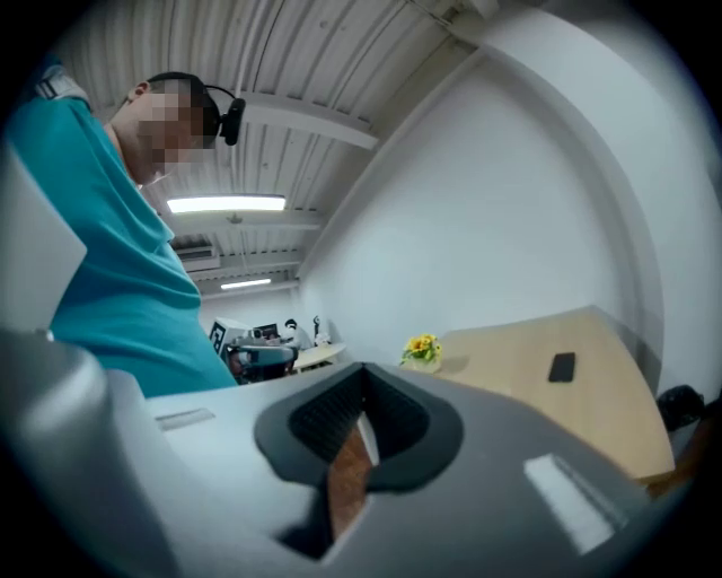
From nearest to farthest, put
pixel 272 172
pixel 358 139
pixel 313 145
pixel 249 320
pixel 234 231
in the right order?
pixel 358 139, pixel 313 145, pixel 272 172, pixel 234 231, pixel 249 320

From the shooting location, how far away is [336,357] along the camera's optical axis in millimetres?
3293

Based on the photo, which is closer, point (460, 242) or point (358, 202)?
point (460, 242)

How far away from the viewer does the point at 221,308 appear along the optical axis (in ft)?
13.312

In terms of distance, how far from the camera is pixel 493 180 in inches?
33.68

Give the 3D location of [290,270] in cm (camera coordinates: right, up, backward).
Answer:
(-225.4, 39.6, -501.8)

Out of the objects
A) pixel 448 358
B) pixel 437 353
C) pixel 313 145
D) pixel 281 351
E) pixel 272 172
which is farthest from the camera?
pixel 272 172

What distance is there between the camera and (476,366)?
57.9cm

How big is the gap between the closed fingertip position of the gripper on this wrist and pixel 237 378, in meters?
0.285

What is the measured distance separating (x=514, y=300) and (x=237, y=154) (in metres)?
2.834

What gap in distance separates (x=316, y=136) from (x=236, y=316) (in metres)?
4.953

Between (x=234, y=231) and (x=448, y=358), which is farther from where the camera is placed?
(x=234, y=231)

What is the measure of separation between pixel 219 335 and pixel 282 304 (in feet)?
17.269

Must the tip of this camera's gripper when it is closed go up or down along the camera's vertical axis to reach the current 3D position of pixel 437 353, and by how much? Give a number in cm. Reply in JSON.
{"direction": "down", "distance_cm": 24.6}

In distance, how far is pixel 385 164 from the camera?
161.1cm

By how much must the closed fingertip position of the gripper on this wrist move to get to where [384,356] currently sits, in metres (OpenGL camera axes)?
(0.274, -0.877, -1.944)

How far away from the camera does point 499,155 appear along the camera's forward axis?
771 mm

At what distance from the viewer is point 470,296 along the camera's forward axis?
1.133 metres

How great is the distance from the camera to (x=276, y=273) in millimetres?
4878

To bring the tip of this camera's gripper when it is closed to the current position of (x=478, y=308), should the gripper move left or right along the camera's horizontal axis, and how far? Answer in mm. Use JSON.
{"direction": "right", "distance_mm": 848}

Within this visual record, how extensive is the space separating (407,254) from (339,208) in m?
1.303

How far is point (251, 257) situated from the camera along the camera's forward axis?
354.3 centimetres

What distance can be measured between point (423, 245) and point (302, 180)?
6.116 ft

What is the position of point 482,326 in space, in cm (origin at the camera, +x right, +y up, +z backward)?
(86.2, -31.7, -106.3)

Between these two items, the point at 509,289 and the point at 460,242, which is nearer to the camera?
the point at 509,289

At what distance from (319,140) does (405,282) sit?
1842 millimetres

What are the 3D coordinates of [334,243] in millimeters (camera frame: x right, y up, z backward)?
(-471, 656, -2727)
